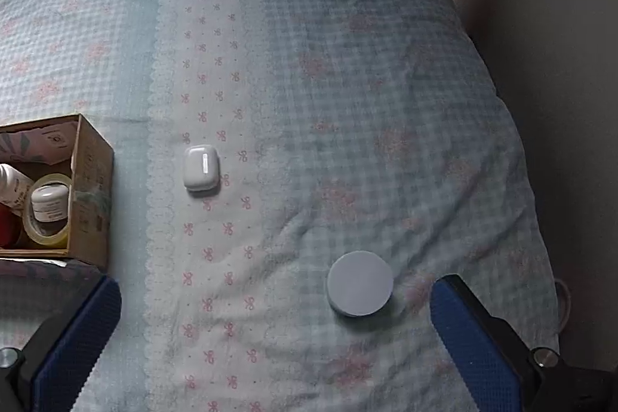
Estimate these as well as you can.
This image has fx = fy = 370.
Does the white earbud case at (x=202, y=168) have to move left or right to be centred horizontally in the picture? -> Right
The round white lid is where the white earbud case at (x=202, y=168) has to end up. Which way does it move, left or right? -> Right
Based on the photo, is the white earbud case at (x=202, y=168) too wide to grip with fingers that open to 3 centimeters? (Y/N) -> Y
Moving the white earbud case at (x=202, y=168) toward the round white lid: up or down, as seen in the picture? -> Down
